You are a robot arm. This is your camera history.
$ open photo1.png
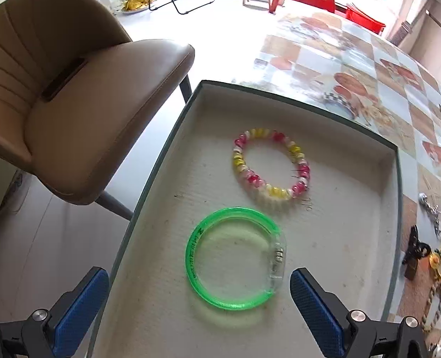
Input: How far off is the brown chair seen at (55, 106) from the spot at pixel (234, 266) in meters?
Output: 0.574 m
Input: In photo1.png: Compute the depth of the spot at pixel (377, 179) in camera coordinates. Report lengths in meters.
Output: 0.188 m
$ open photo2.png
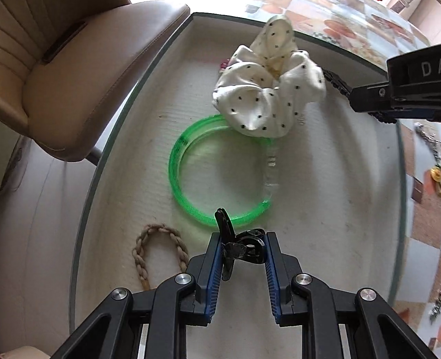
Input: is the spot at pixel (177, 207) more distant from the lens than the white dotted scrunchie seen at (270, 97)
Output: Yes
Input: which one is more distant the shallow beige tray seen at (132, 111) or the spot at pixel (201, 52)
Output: The spot at pixel (201, 52)
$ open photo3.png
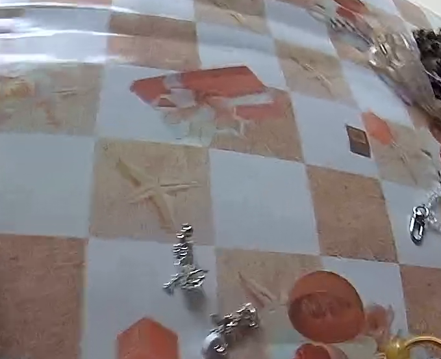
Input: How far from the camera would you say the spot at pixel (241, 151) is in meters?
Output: 0.251 m
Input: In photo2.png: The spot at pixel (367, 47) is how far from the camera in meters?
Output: 0.205 m
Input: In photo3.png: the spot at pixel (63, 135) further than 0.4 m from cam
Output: No
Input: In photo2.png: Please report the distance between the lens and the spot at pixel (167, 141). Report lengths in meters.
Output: 0.157 m
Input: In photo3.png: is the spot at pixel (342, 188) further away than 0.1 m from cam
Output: Yes
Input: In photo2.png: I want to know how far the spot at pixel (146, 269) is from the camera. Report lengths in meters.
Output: 0.131 m
